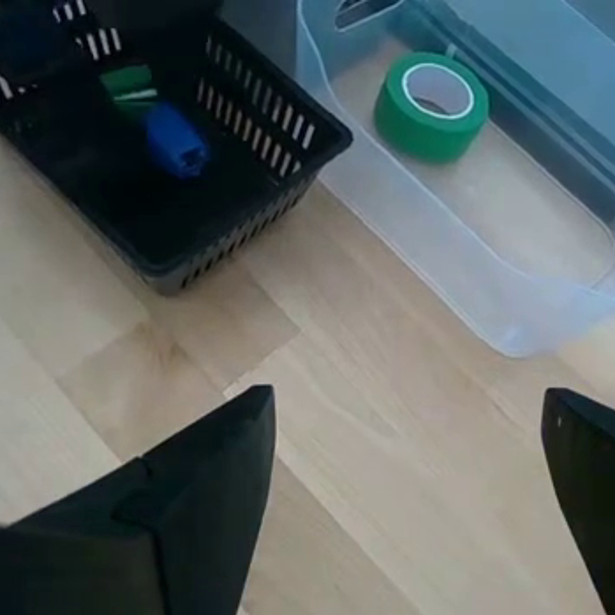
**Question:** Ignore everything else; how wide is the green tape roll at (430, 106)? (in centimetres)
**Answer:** 5.9 centimetres

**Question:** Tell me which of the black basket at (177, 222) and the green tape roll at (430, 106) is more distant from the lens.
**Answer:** the green tape roll

